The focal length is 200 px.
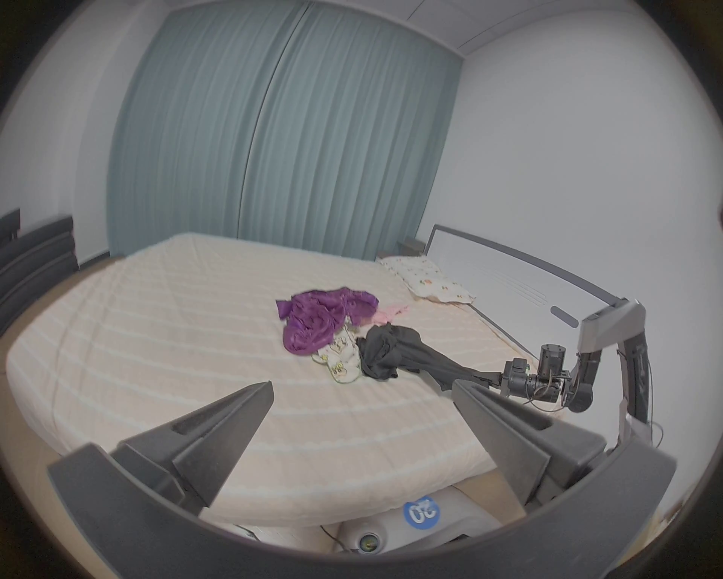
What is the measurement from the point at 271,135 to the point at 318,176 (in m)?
0.536

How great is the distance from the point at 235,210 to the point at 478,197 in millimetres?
1941

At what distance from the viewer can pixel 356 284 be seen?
1.060m

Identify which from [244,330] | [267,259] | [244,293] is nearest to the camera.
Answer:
[244,330]

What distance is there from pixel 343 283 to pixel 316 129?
4.475 ft

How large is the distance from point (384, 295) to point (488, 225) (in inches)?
33.56

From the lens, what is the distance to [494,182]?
1.067 m

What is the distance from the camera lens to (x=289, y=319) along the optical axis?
1.892 ft

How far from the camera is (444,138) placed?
5.142 feet

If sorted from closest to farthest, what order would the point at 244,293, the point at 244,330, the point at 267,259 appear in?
the point at 244,330, the point at 244,293, the point at 267,259

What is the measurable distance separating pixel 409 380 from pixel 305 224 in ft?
5.083

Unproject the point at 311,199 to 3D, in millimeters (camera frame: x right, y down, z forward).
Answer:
(-419, -776, 1581)

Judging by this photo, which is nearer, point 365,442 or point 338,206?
point 365,442

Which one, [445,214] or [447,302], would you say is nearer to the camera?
[447,302]

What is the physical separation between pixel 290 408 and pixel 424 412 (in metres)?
0.311

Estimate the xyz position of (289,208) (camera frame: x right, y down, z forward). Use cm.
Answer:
(-61.0, -69.6, 156.4)

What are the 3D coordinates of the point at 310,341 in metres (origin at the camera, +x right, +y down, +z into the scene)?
(-0.128, 0.136, 0.490)

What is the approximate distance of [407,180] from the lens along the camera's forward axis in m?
1.717

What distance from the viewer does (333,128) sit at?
1.355 m

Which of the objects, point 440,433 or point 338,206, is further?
point 338,206

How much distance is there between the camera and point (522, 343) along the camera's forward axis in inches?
31.64

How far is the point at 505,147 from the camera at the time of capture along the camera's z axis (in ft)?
3.132

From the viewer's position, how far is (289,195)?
1.517 metres
